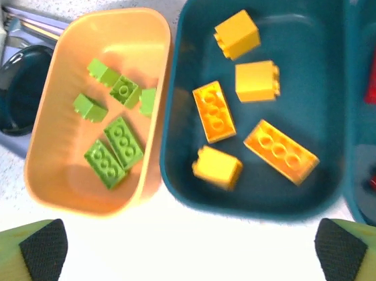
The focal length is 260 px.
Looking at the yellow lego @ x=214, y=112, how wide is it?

1.3 inches.

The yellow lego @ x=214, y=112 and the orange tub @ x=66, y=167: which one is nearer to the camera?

The yellow lego.

